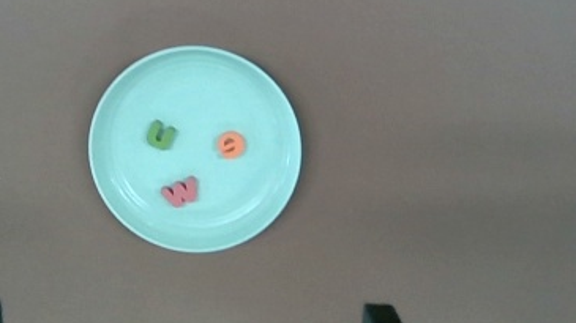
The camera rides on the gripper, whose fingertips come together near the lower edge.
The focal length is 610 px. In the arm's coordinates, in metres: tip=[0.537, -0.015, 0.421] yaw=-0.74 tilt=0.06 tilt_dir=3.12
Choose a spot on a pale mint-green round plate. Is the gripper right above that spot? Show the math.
Pale mint-green round plate: at (204, 92)
Where the gripper would land: (230, 91)
Offset right in the image ≈ -0.025 m
Offset up in the image ≈ 0.000 m
Image right, in the arm's axes = (cos(yaw), sin(yaw)) = (cos(-0.74), sin(-0.74)) = (0.738, -0.674)
Image up, in the arm's axes = (-sin(yaw), cos(yaw)) = (0.674, 0.738)
Move = offset right × image right + offset up × image up = -0.025 × (0.738, -0.674) + 0.000 × (0.674, 0.738) = (-0.018, 0.017) m
Target = tip + move = (0.537, -0.015) + (-0.018, 0.017) = (0.519, 0.002) m
Distance to move = √((-0.018)² + 0.017²) = 0.025 m
Lined up (within 0.02 m)? 0.025 ≥ 0.02, so no
